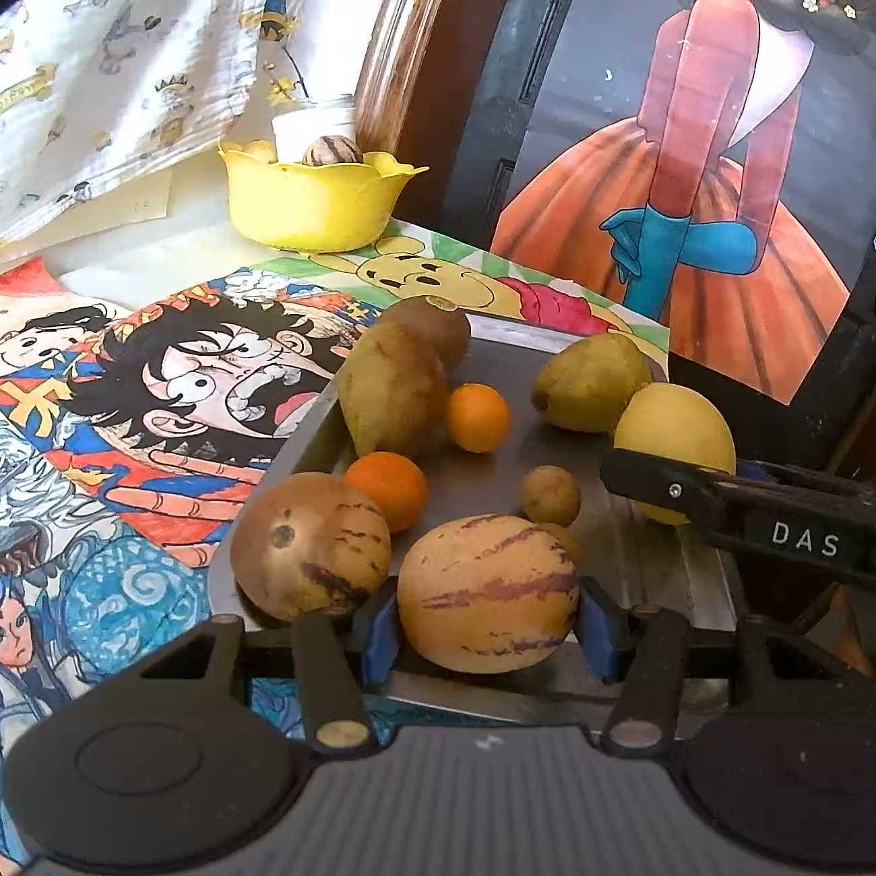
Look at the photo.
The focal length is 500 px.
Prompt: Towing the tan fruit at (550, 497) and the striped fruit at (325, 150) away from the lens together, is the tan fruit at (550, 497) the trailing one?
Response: Yes.

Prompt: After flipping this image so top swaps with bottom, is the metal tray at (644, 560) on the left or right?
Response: Right.

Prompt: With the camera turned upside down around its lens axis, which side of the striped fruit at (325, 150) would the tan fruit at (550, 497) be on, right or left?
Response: Left.

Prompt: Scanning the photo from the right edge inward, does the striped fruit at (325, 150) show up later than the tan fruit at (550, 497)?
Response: Yes.

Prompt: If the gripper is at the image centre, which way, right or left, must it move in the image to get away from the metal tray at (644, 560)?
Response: Left.

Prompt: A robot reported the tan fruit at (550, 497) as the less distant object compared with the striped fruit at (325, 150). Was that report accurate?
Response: Yes.

